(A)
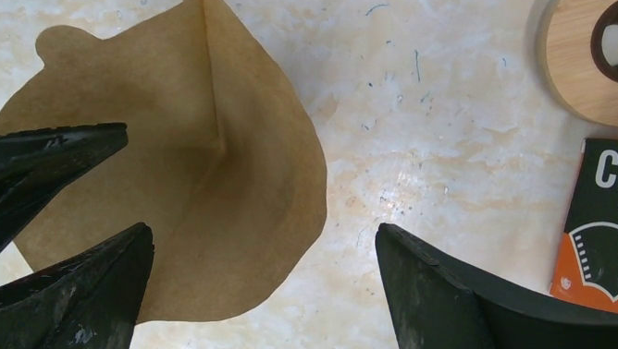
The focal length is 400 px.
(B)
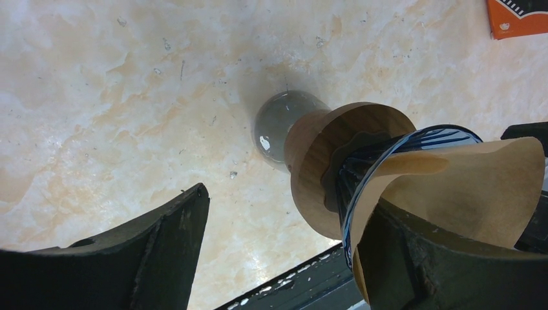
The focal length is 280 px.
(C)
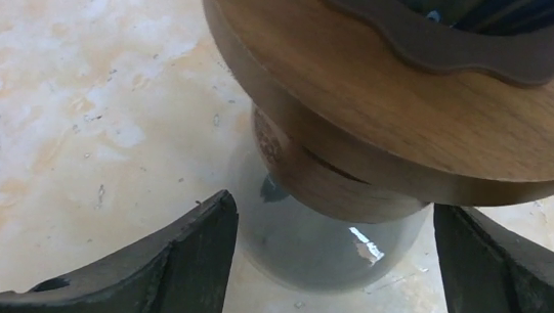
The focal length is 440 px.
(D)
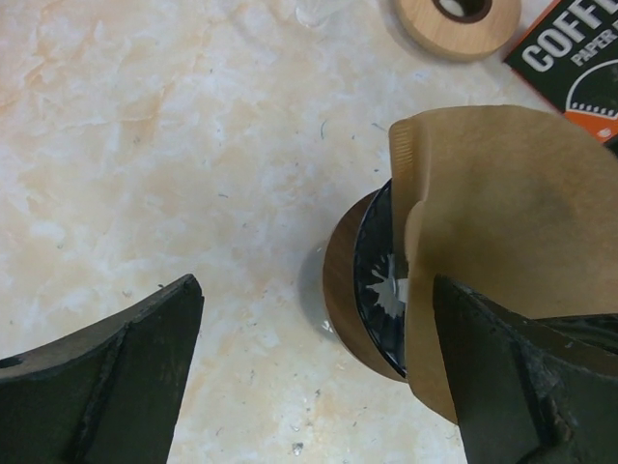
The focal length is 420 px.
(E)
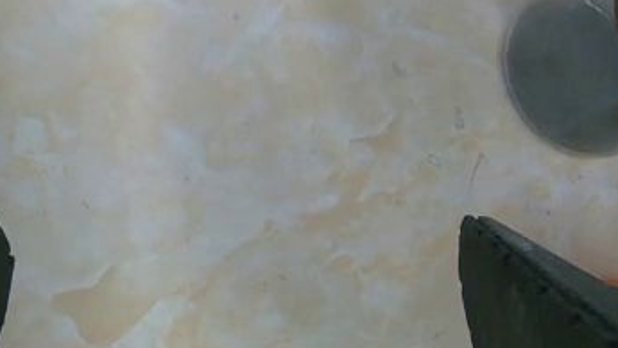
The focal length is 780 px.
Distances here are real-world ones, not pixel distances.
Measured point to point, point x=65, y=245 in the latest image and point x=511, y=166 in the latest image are 21.4 cm apart.
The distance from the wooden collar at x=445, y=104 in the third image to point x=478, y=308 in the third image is 5.6 cm.
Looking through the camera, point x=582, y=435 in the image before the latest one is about 6.5 cm away.
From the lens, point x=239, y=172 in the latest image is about 34.6 cm away.
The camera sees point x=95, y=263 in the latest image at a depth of 31.9 cm.
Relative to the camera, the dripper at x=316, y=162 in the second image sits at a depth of 17.5 cm.
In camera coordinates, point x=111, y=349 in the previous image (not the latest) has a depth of 8.5 cm.
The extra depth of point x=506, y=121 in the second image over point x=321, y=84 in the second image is 12.4 cm.
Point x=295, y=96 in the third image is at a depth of 6.6 cm.
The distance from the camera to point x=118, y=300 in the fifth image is 32.0 cm.
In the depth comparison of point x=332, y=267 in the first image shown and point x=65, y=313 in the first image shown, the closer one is point x=65, y=313 in the first image shown.
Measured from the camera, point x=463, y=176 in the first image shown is 33.6 cm away.
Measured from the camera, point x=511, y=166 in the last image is 38.7 cm away.
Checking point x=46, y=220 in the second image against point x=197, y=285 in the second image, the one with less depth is point x=46, y=220 in the second image.
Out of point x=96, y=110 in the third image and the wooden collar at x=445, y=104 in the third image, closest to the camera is the wooden collar at x=445, y=104 in the third image.
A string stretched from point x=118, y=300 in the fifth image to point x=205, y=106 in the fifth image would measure 9.4 cm.
